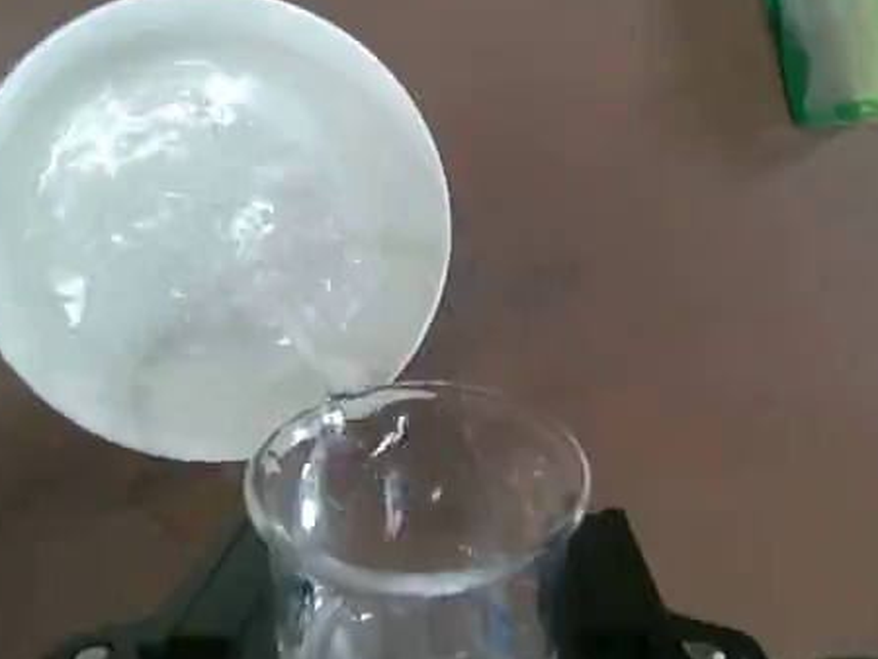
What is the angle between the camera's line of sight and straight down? About 24°
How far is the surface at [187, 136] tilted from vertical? About 79°
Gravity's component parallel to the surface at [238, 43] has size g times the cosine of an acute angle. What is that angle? About 26°
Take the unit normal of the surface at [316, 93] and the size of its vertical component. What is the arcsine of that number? About 26°
